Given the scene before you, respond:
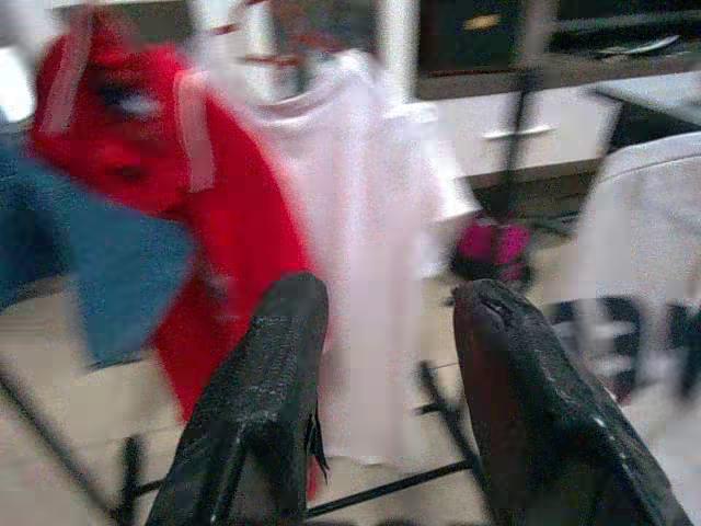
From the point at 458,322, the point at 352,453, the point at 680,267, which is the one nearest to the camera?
the point at 458,322

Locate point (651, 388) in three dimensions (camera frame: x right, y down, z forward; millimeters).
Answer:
(249, 107, 373)

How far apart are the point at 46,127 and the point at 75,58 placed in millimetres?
78

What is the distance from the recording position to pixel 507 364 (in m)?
0.071

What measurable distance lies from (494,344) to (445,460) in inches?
37.86

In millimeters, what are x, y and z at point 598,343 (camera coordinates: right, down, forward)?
(206, 69, 374)

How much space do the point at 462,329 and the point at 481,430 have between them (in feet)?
0.071

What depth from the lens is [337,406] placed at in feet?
2.313

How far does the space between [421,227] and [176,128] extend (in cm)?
25.3

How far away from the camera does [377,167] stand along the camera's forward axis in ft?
1.479

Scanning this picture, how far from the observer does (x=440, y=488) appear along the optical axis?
885 mm

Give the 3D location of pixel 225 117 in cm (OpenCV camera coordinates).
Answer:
(-11.5, -12.7, 38.9)

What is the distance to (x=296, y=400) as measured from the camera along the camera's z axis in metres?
0.063

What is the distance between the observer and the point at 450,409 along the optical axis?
1.004 m

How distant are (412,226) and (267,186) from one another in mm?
157

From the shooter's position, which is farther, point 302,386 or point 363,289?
point 363,289

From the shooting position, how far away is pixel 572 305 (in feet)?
1.233

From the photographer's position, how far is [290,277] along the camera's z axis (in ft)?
0.301

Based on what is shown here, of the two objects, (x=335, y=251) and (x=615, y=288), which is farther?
(x=335, y=251)

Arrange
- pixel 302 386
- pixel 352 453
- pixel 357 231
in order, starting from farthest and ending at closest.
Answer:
pixel 352 453 → pixel 357 231 → pixel 302 386

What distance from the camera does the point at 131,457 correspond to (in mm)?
930

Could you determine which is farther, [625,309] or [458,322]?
[625,309]

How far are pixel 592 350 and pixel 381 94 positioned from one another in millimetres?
296
